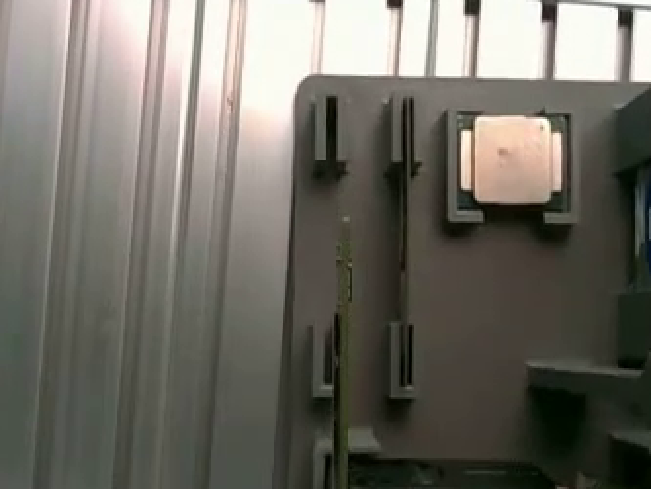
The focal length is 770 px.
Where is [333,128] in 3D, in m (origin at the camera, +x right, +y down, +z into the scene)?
(0.004, -0.055, 0.378)

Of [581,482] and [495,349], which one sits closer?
[581,482]

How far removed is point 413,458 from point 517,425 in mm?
62

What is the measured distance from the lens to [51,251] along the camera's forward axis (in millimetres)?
382

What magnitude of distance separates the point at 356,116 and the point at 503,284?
0.11 metres

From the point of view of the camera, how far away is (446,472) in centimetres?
32.4

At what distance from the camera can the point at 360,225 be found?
385 millimetres

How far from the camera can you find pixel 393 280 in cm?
38.2

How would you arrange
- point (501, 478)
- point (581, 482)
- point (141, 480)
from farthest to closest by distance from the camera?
point (141, 480) > point (581, 482) > point (501, 478)

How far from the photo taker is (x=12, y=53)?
396mm

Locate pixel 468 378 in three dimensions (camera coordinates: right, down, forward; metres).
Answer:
(0.070, 0.066, 0.377)

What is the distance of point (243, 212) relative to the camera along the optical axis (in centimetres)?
39.0

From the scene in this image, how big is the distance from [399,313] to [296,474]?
0.309ft

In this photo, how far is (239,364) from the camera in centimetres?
37.8

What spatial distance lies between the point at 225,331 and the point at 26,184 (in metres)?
0.12

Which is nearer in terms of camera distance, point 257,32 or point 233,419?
point 233,419

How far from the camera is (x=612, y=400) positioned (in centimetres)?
28.7

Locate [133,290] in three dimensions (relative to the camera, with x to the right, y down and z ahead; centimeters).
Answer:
(-9.5, 2.3, 38.1)

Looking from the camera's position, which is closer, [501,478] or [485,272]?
[501,478]

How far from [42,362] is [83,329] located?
0.03 m

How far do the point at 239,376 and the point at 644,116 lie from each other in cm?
22.8

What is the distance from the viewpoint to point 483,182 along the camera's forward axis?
378mm

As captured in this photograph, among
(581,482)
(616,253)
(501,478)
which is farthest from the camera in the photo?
(616,253)
